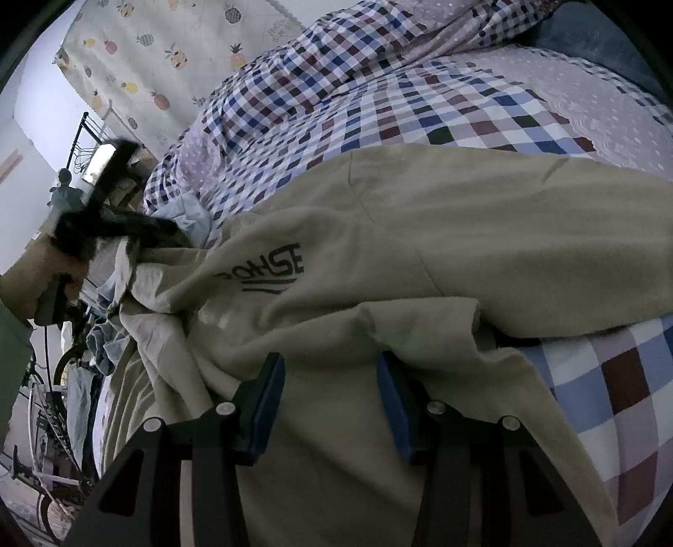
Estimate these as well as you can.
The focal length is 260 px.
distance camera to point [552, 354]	3 inches
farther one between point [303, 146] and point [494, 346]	Point [303, 146]
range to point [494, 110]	7 inches
